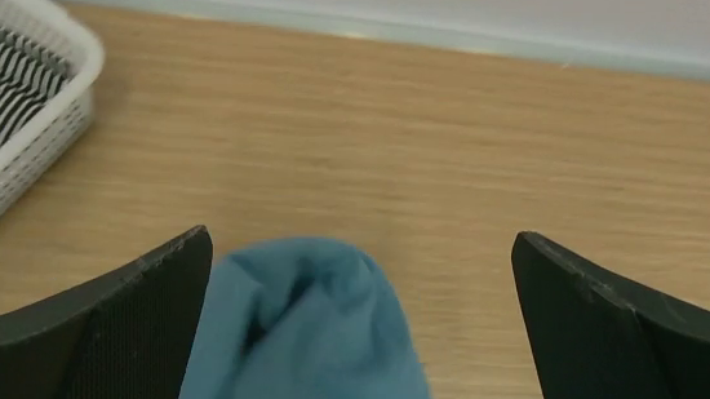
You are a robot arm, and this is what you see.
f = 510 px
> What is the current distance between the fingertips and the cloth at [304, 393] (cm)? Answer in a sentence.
I'd put it at 31.2 centimetres.
